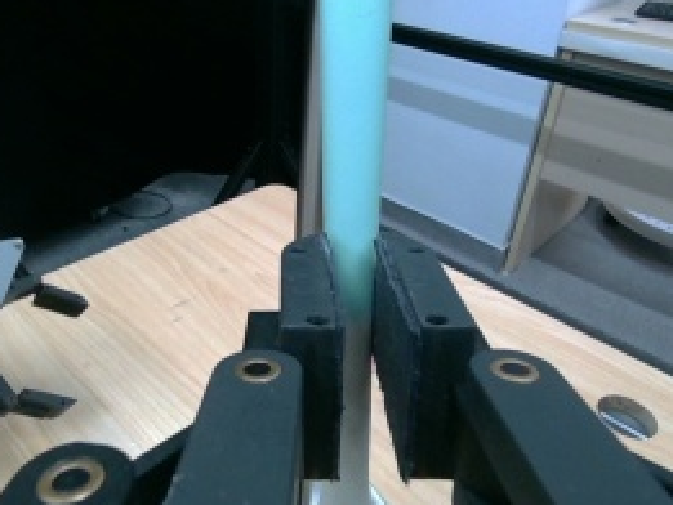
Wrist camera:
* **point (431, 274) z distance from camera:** 9.0 cm
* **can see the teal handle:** Y
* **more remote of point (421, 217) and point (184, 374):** point (421, 217)
